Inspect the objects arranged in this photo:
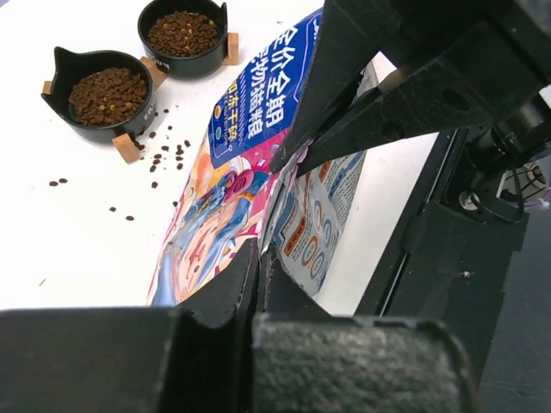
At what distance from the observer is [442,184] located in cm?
49.2

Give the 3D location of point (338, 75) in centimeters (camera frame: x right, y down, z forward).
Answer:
(2.2, -4.6, 11.5)

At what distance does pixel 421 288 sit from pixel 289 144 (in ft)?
1.191

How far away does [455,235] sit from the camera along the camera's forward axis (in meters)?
0.466

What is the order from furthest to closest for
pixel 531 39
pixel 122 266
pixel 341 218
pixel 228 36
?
pixel 228 36, pixel 122 266, pixel 341 218, pixel 531 39

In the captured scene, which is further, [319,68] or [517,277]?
[517,277]

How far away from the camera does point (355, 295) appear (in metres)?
0.430

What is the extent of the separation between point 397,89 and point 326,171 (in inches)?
6.14

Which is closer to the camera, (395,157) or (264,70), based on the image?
(264,70)

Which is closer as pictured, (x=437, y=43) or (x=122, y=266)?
(x=437, y=43)

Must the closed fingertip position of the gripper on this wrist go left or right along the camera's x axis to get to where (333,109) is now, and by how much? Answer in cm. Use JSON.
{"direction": "right", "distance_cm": 2.9}

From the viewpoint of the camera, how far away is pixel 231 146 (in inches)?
10.70

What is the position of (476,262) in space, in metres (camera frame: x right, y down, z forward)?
(0.275, 0.071, 0.455)

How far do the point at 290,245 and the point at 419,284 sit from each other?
0.959 feet

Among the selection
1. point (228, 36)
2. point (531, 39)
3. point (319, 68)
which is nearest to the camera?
point (531, 39)

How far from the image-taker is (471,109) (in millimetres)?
91

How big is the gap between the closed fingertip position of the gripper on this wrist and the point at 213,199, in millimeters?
140

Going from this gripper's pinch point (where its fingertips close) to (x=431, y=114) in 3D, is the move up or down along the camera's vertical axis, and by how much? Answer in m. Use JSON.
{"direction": "up", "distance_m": 0.046}

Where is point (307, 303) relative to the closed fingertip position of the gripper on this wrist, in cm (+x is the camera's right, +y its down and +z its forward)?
(1.3, 0.5, -6.7)

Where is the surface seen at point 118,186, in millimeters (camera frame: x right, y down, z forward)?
(-207, -32, 450)

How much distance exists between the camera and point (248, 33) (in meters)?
0.554

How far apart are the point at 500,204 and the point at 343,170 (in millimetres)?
331

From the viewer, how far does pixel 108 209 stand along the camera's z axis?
43.8 cm

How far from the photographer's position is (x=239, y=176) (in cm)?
25.1

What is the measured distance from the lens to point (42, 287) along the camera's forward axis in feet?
1.312

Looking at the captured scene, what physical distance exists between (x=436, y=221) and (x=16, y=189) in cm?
56.6

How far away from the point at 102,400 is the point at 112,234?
0.443 metres
